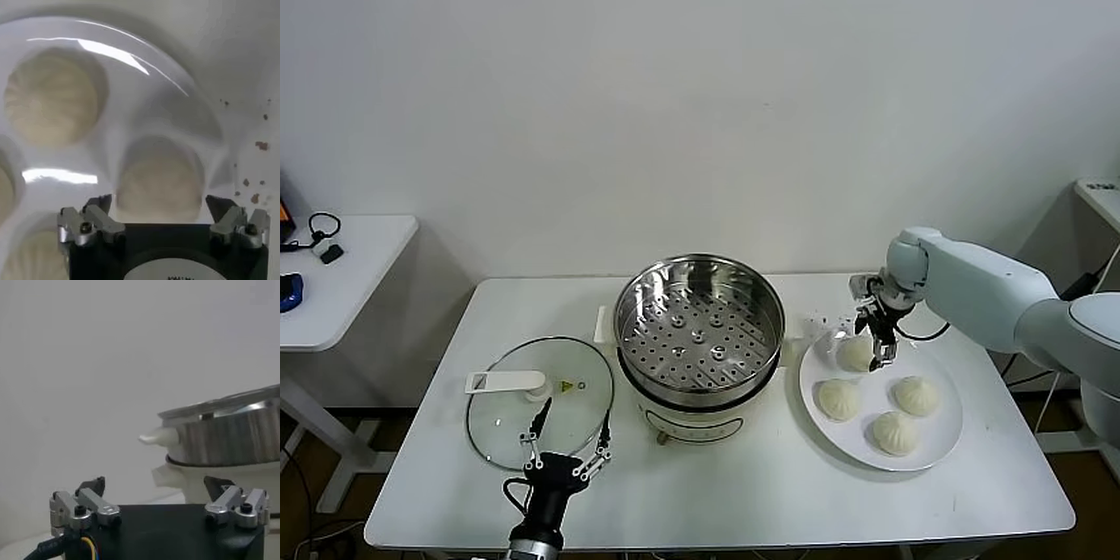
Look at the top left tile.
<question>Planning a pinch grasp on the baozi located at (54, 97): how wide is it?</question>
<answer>About 84 mm.</answer>
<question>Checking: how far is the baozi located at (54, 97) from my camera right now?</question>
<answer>About 196 mm.</answer>
